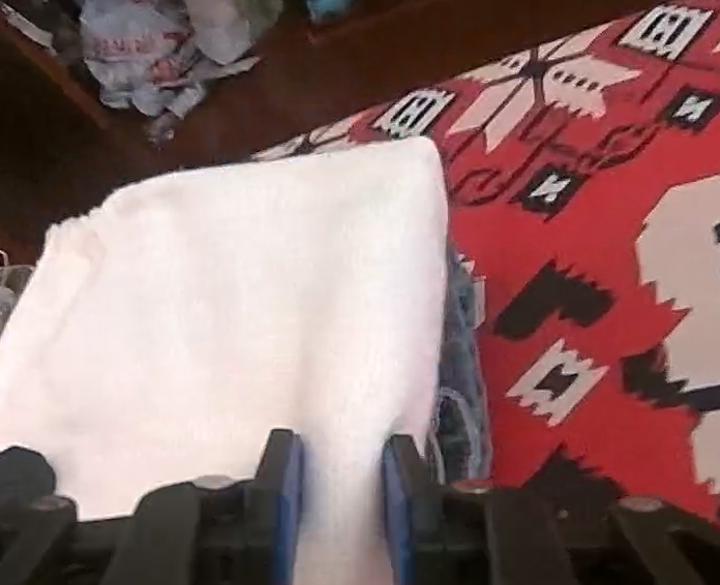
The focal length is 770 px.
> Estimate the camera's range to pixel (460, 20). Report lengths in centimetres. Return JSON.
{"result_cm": 132.4}
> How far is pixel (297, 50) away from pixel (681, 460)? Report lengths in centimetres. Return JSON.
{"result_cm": 149.2}
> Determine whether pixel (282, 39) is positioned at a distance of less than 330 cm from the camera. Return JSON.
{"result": true}
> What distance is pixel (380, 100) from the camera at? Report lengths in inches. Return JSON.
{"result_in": 52.2}
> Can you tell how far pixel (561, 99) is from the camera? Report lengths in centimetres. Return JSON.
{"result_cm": 32.5}
